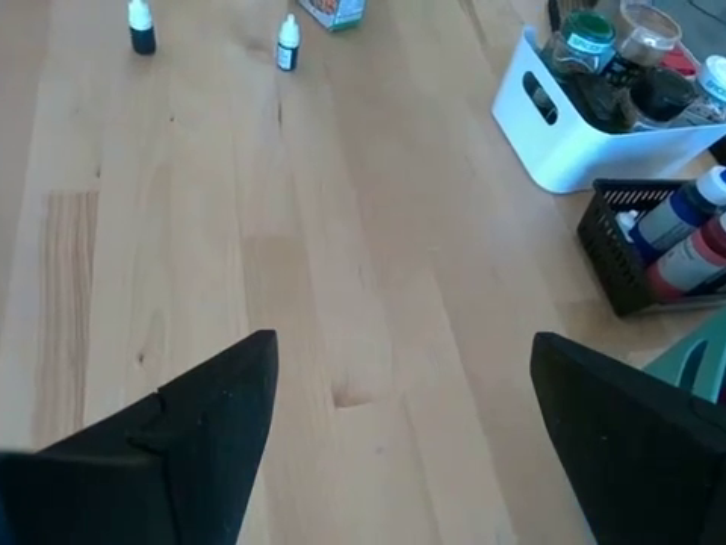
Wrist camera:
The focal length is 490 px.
Suppose a check flags an error unless the jar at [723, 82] sits right of the gripper from the camera's view. Would the check pass? -> yes
Does the jar appear somewhere other than left of the photo's centre? -> yes
